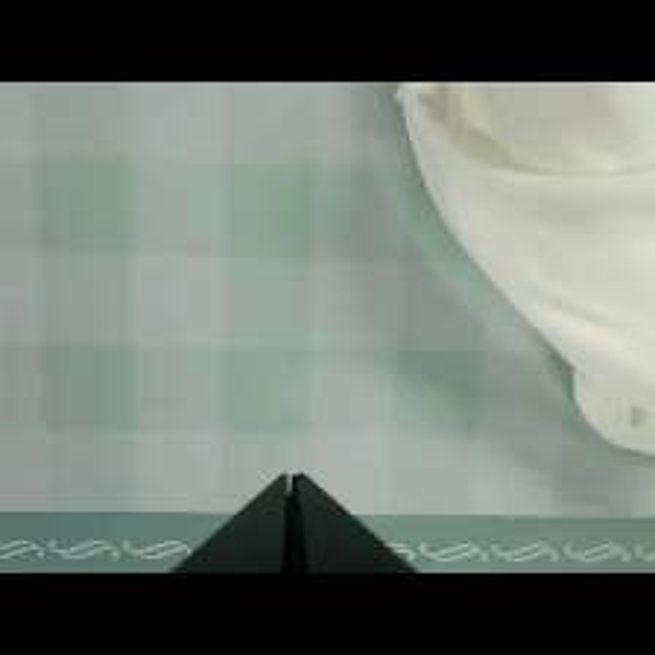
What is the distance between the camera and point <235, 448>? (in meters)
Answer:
About 0.324m.
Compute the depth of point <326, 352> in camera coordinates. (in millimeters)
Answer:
About 318mm.
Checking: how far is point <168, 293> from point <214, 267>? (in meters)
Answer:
About 0.025m.
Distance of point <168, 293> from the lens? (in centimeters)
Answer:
About 30.9cm.
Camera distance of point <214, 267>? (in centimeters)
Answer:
About 31.0cm.
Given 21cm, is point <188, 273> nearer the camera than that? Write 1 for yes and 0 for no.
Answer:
0
